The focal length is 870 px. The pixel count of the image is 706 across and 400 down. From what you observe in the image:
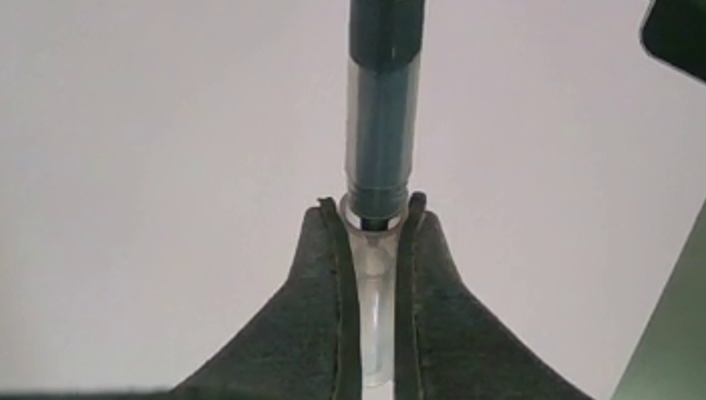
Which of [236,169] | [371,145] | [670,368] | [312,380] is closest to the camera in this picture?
[312,380]

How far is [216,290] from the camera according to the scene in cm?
80.1

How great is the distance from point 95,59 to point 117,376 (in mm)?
278

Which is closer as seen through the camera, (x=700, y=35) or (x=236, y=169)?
(x=700, y=35)

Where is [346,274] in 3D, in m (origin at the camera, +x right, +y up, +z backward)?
(-0.001, -0.009, -0.108)

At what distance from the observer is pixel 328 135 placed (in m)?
0.834

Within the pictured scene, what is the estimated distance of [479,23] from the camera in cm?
86.9

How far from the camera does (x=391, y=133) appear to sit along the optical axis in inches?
4.75

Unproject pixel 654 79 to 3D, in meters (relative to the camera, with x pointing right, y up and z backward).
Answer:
(0.334, 0.134, -0.938)

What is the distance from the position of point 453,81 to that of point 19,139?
16.01 inches

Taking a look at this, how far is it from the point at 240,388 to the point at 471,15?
827 mm

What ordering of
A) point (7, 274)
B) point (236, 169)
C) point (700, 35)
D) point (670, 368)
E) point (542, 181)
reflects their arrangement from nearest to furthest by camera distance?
point (700, 35) → point (7, 274) → point (236, 169) → point (542, 181) → point (670, 368)

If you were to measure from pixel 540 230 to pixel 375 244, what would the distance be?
79.2 cm

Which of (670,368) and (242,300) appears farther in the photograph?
(670,368)

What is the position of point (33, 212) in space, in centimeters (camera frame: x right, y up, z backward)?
(-27.2, -0.9, -75.3)

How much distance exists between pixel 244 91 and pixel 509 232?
300mm

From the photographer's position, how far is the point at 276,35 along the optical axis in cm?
81.8

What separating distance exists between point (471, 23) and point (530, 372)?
817mm

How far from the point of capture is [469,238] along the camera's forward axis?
86.4cm

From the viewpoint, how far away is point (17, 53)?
0.748 m

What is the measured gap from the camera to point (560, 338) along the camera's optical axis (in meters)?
0.897

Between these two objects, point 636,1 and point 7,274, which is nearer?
point 7,274

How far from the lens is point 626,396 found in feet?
3.185
